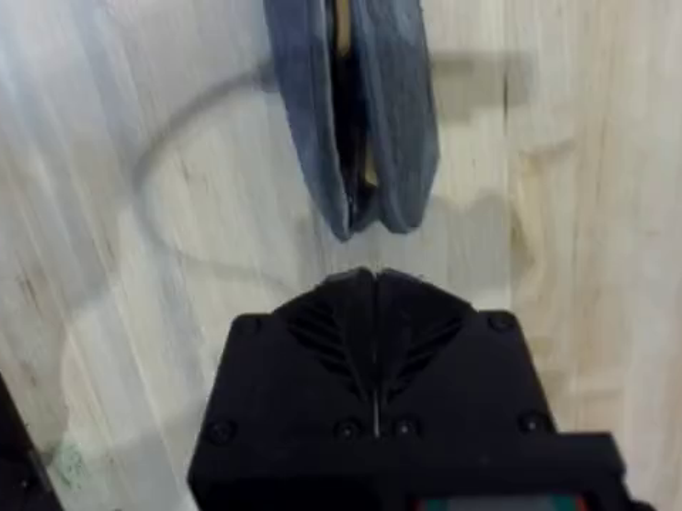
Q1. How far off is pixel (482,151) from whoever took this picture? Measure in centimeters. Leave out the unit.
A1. 34

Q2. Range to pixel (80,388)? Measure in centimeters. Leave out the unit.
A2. 40

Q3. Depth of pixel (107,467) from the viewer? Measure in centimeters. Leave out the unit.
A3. 43

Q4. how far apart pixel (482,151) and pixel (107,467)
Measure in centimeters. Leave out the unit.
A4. 38

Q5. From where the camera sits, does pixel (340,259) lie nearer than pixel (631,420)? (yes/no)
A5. Yes.

